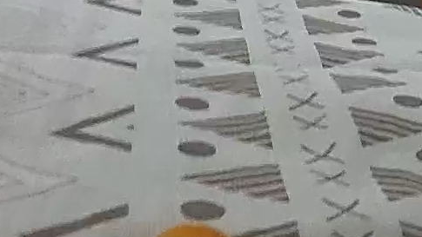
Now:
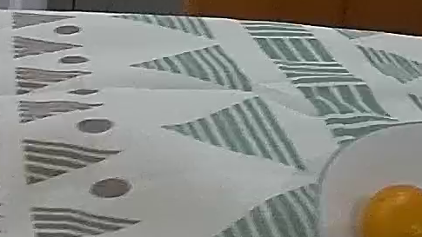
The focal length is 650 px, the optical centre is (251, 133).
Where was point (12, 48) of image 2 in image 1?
[304, 25]
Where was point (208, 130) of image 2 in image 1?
out of view
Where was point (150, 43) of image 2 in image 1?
out of view
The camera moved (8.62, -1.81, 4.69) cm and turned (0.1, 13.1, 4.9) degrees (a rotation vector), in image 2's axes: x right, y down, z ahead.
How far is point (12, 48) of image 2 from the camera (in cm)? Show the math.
Same point in image 1: (304, 25)
Lens distortion: too large to triangulate
Depth ≈ 41.3 cm
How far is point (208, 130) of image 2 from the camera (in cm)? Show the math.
Same point in image 1: out of view, so can't triangulate
Depth ≈ 36.4 cm
